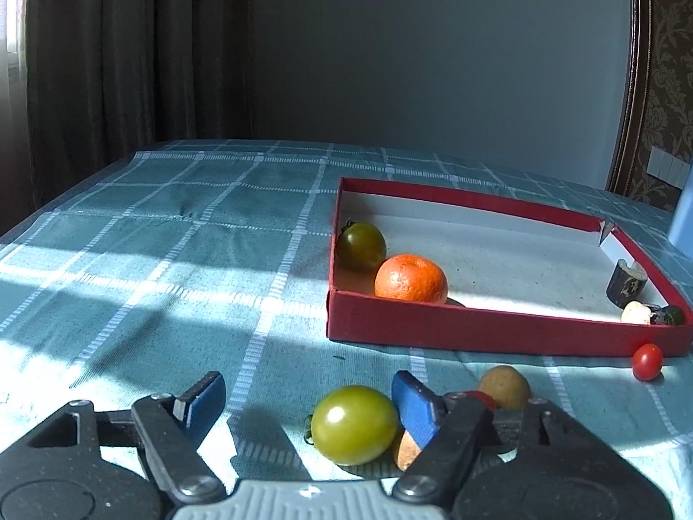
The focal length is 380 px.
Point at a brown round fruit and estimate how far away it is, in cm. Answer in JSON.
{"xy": [504, 387], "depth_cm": 15.3}
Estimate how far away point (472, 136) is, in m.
1.012
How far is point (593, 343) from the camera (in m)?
0.186
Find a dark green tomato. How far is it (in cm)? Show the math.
Pixel: (361, 246)
Edges: (357, 272), (365, 221)
Size in pixels = √((365 − 357)² + (272 − 221)²) = 52 px
Real size ≈ 3.5 cm
Distance = focal length × real size / size in pixels = 380 × 3.5 / 52 = 25.6 cm
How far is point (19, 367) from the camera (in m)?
0.165
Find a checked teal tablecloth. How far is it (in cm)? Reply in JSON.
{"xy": [144, 250], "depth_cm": 27.9}
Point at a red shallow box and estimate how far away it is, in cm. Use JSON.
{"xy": [470, 323], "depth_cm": 18.7}
